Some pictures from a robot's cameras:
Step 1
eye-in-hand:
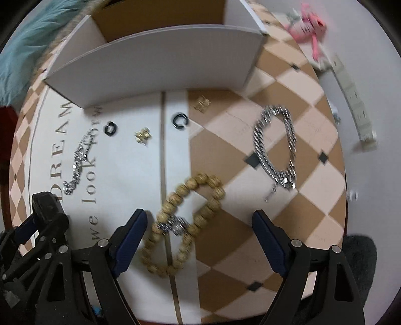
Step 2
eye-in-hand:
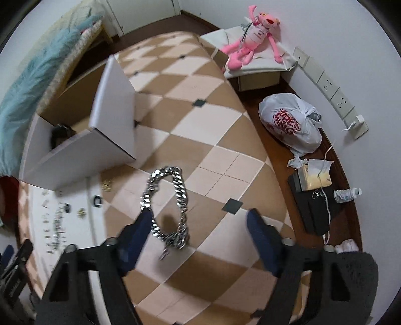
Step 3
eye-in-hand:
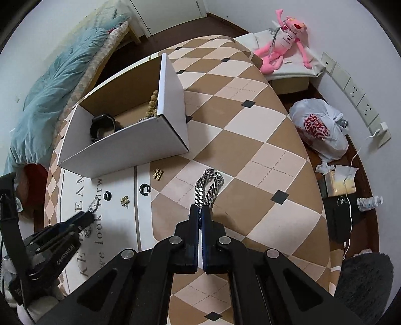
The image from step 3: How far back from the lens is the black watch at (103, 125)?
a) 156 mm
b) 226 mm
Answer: b
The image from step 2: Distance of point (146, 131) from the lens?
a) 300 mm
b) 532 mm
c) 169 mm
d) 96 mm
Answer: c
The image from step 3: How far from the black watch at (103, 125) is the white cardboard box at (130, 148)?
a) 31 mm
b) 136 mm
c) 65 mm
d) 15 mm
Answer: b
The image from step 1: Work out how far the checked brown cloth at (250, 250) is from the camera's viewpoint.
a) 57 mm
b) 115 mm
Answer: b
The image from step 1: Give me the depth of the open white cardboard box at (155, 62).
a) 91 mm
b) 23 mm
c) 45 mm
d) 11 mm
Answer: a
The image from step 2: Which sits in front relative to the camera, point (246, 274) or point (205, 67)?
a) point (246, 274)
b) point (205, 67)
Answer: a
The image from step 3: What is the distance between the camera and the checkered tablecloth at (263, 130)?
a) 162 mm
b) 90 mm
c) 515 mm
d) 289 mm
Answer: a
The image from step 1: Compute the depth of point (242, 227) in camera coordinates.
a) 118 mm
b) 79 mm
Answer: a
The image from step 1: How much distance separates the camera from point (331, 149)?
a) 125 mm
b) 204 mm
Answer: a
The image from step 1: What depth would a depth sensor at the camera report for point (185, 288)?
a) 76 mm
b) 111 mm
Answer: b
